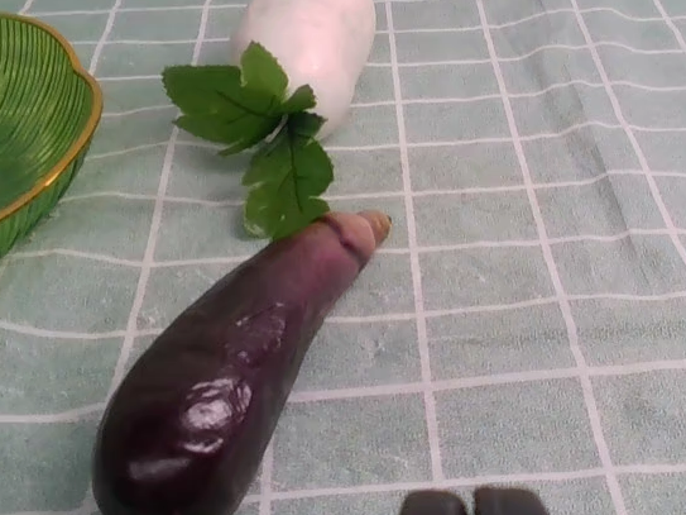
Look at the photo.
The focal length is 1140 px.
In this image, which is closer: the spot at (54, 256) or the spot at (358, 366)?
Of the spot at (54, 256) and the spot at (358, 366), the shallower in depth is the spot at (358, 366).

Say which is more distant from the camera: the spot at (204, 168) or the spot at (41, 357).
When the spot at (204, 168) and the spot at (41, 357) are compared by camera distance, the farther is the spot at (204, 168).

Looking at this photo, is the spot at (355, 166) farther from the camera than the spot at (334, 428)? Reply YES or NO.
YES

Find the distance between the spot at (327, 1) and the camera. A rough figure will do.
Measured from the camera, the spot at (327, 1) is 487 mm away.

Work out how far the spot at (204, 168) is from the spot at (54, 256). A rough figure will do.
Straight-line distance, the spot at (204, 168) to the spot at (54, 256): 78 mm.

